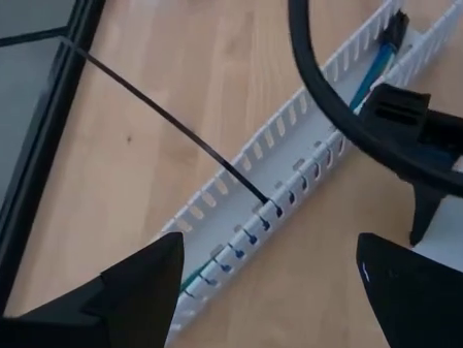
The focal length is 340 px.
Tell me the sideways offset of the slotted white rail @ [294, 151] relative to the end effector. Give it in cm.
right: 3.3 cm
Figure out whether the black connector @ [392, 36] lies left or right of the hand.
right
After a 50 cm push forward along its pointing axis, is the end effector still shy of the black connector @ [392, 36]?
no
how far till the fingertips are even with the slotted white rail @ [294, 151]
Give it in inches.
7.7 in
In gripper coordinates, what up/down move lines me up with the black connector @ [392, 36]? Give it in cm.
up: 8.4 cm
